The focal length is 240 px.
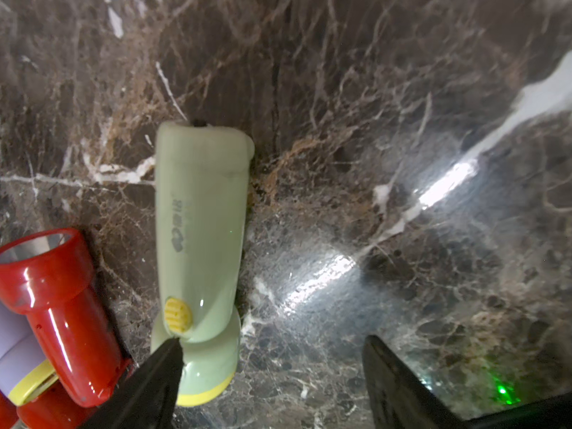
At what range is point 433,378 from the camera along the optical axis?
0.129 metres

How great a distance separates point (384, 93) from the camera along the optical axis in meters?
0.092

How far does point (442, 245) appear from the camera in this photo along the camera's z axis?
0.106 m

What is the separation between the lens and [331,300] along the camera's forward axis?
0.128 m

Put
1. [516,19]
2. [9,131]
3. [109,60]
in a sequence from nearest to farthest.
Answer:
[516,19]
[109,60]
[9,131]

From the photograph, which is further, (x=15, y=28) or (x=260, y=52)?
(x=15, y=28)

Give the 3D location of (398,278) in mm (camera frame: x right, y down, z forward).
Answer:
(52, 28, 116)

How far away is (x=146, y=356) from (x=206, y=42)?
8.35 inches

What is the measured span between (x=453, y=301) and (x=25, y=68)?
0.249m

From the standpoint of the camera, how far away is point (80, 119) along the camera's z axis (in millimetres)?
128

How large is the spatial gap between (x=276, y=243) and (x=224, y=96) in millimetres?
70

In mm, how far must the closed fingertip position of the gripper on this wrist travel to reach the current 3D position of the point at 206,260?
43

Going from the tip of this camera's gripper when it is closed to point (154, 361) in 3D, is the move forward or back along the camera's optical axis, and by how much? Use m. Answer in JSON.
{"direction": "back", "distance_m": 0.018}

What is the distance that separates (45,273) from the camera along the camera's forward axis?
0.136 m

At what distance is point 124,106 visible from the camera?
0.389ft

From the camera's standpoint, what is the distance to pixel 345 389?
0.480ft

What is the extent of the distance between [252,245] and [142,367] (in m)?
0.068

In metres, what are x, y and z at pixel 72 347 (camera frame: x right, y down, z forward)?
(-0.148, 0.085, 0.157)

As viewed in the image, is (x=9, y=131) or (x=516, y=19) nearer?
(x=516, y=19)

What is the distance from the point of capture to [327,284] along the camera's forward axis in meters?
0.126

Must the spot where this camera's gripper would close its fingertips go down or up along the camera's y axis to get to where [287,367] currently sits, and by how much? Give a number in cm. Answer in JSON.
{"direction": "down", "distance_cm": 4.0}

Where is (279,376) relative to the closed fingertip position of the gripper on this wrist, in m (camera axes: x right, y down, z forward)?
(0.000, 0.048, 0.061)

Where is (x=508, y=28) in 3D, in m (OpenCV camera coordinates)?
(0.070, -0.054, 0.079)

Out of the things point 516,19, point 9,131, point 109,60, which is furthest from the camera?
point 9,131

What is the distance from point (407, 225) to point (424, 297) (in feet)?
0.114

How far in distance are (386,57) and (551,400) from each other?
160mm
